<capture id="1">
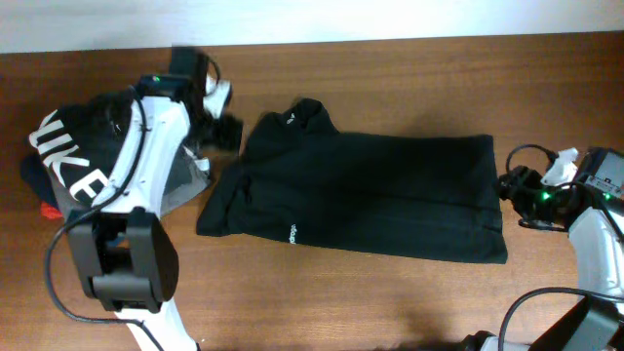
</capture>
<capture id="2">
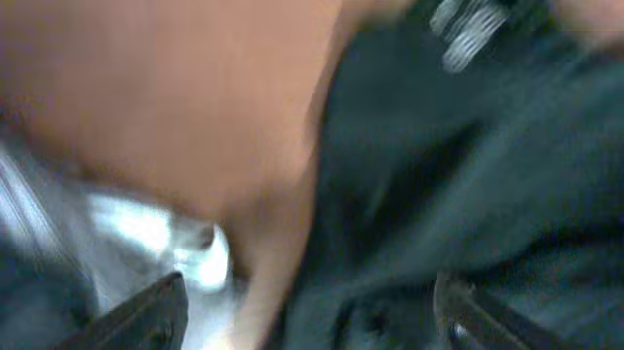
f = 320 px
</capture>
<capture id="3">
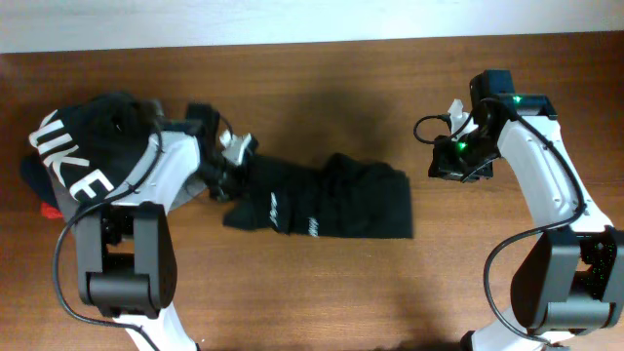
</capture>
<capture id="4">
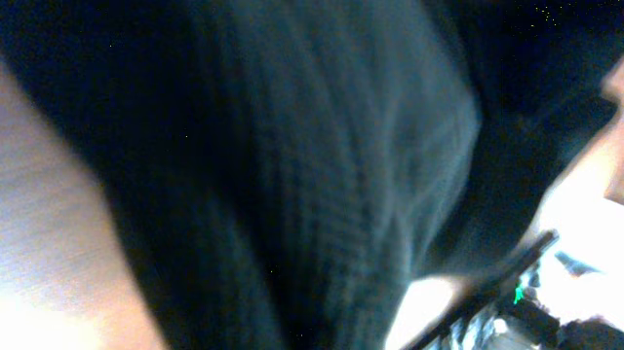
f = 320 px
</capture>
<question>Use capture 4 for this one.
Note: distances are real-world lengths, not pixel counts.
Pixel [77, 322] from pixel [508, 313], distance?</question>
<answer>20.2 inches.</answer>
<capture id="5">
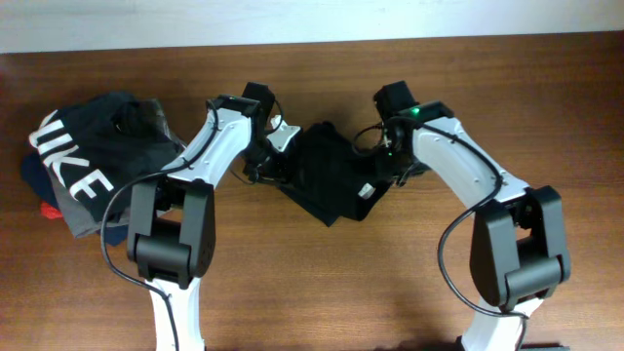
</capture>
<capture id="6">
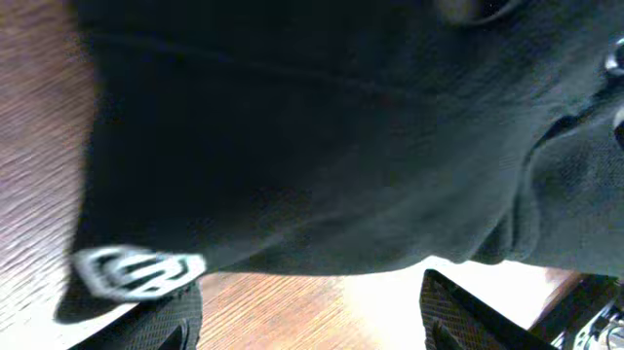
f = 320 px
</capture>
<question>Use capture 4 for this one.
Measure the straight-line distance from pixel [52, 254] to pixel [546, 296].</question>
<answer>25.3 inches.</answer>
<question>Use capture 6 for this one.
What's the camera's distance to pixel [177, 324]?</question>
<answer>3.1 inches.</answer>
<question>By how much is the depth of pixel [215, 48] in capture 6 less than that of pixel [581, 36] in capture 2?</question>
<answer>4.8 inches.</answer>
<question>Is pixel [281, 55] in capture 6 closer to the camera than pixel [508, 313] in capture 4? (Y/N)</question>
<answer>Y.</answer>
